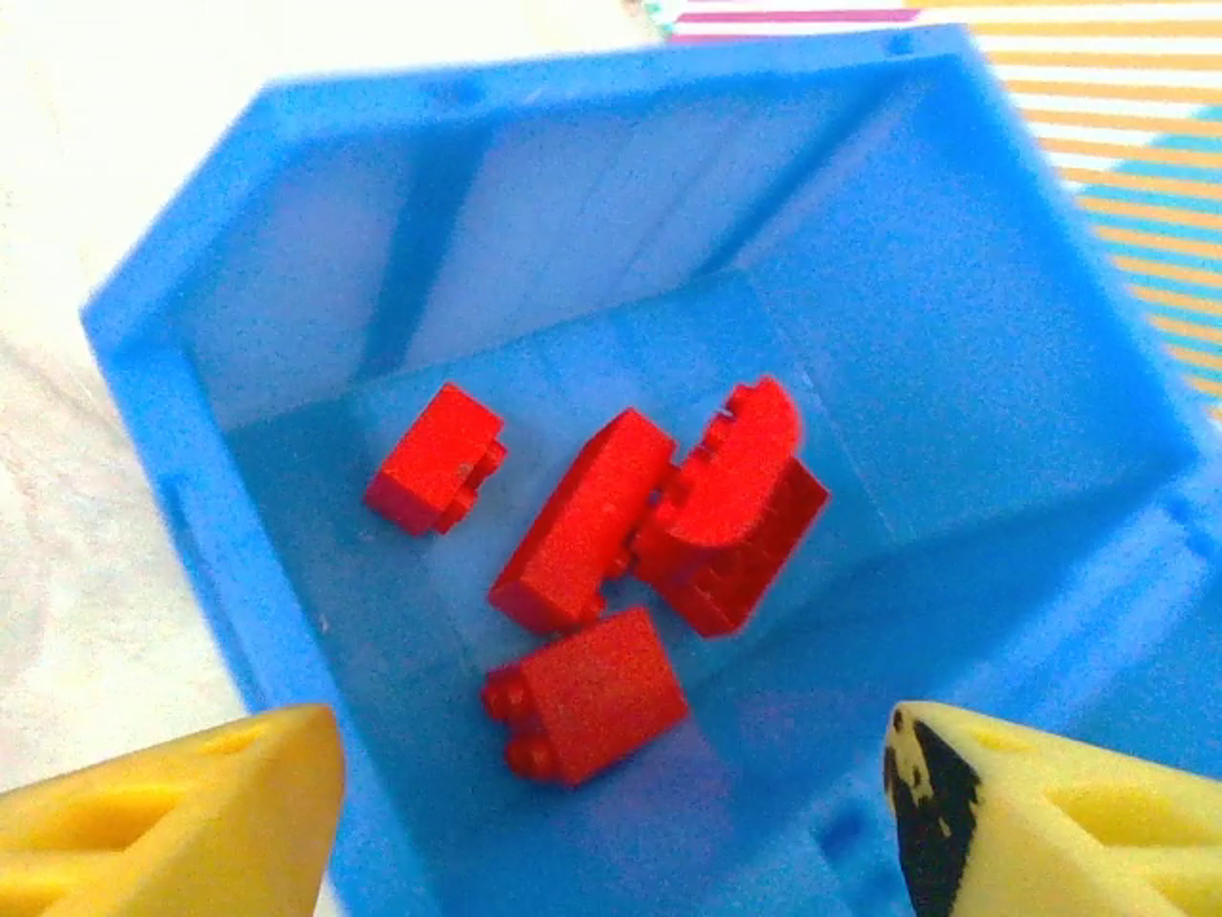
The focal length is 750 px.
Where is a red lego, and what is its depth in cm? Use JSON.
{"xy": [596, 696], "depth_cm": 18.7}
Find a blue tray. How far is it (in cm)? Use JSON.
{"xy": [579, 239], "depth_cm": 20.3}
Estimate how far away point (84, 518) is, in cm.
18.4
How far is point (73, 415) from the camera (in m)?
0.190
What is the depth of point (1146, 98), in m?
0.236
